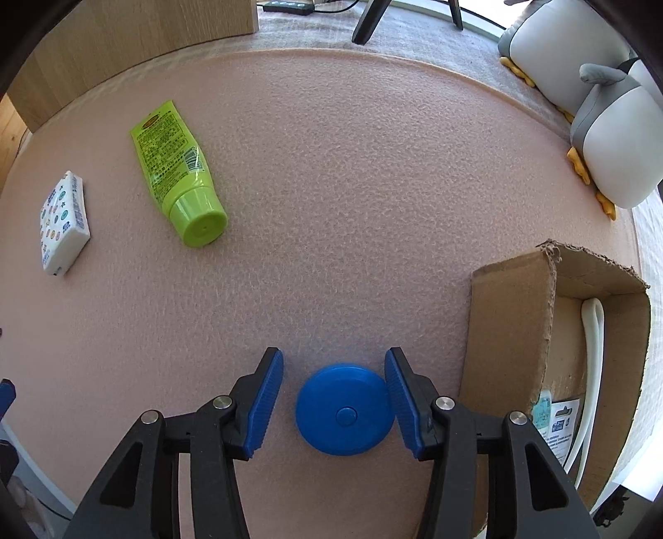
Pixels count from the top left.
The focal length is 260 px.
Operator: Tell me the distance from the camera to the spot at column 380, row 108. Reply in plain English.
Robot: Looking through the camera, the spot at column 380, row 108 is about 5.6 in away.
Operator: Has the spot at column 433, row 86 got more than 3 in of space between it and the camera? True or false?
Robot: true
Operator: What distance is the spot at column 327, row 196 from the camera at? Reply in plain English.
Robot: The spot at column 327, row 196 is at a depth of 5.3 in.
